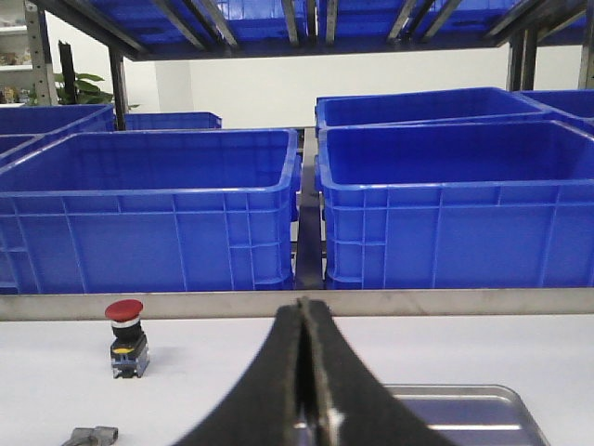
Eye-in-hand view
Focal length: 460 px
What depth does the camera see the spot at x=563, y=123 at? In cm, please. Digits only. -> 79.5
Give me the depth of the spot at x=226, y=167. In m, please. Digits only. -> 0.860
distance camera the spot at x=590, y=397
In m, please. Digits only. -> 0.435
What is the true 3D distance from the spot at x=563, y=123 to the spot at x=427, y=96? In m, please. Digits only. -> 0.352
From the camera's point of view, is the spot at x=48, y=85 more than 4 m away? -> Nope.
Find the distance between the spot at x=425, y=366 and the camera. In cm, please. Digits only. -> 49.2
